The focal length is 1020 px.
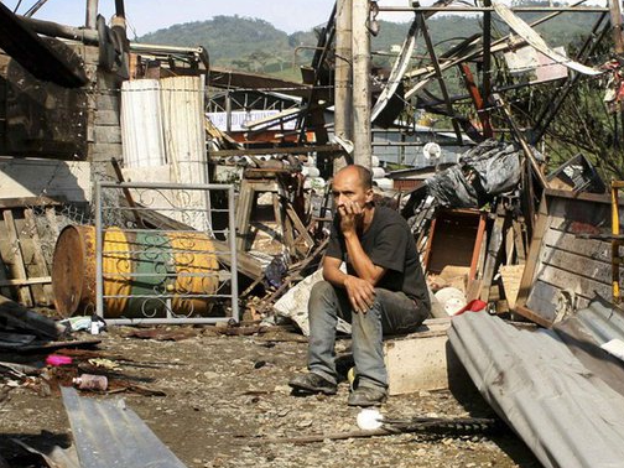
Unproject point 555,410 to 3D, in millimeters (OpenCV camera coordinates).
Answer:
(1166, 848, 4816)

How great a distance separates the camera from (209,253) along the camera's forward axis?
10.2 meters

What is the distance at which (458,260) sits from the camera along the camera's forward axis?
40.9 ft

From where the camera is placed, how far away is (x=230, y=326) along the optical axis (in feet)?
33.0

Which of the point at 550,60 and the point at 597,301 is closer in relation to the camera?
the point at 597,301

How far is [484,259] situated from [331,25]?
12.3 ft

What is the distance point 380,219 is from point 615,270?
1.83 metres

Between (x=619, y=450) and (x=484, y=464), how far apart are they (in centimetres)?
112

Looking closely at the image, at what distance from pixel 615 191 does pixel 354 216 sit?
1.99 m

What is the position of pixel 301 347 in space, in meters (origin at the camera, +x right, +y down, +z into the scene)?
(-0.09, 1.01, 9.17)

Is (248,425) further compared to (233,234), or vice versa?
(233,234)

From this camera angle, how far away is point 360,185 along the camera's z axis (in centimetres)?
694

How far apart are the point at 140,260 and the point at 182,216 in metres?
3.08

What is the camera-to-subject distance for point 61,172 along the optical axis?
12239mm

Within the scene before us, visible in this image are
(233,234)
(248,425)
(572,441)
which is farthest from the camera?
(233,234)

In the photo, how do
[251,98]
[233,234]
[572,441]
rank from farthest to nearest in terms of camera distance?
[251,98]
[233,234]
[572,441]

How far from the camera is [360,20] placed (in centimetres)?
1045

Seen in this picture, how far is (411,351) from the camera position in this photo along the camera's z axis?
685cm

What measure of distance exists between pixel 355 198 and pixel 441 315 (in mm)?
2575

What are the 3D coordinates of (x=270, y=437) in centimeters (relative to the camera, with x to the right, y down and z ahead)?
(-23, 116, 588)

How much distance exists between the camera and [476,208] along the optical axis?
12.2 m

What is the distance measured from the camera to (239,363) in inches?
326
